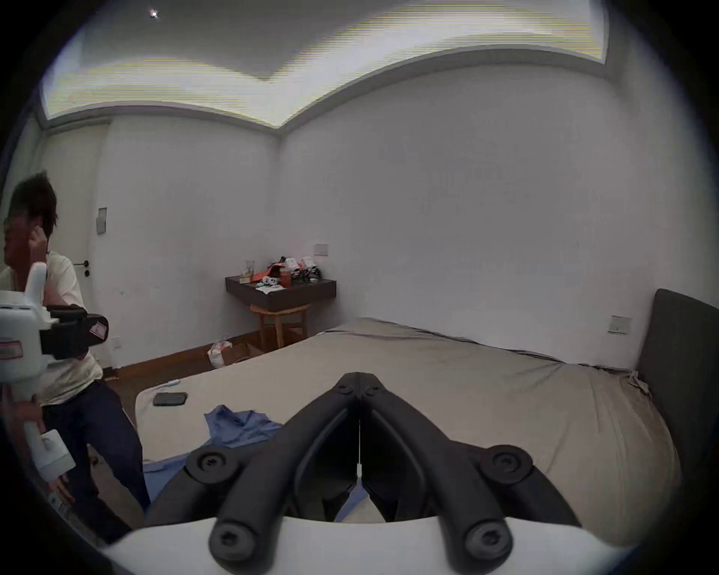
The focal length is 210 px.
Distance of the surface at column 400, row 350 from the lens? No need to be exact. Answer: 106 cm
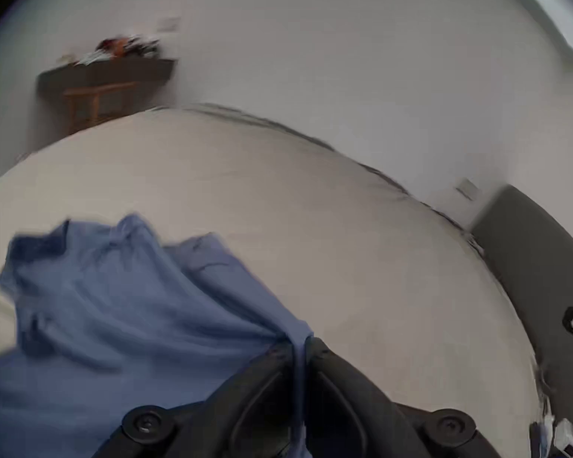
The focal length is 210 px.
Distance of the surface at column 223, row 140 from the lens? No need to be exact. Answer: 63 cm
